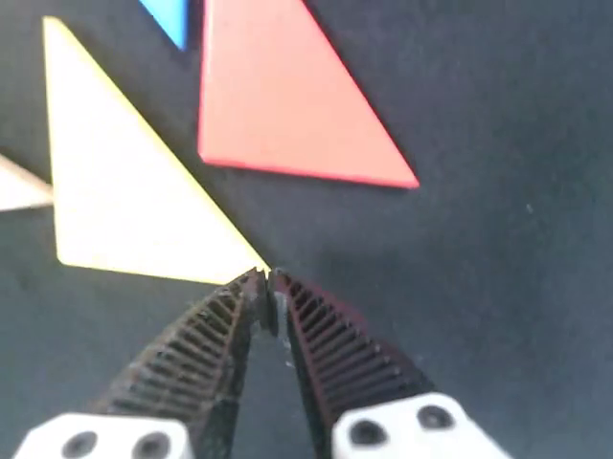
As seen in the photo, which lies farther from the camera: the point at (x=299, y=310) or the point at (x=465, y=48)? Answer: the point at (x=465, y=48)
What's the z-distance of the point at (x=307, y=334) from the camera? (Unit: centimetres) Answer: ~10 cm
Distance of the point at (x=391, y=405) from the lens? (Unit: centimetres) Answer: ~8 cm
Estimate the real-world distance between the point at (x=307, y=334) and the yellow triangle seen at (x=125, y=191). (Unit: centimetres) Answer: ~7 cm
Between the point at (x=391, y=405) and the point at (x=541, y=154), what's the distance? (Unit: centimetres) Answer: ~11 cm
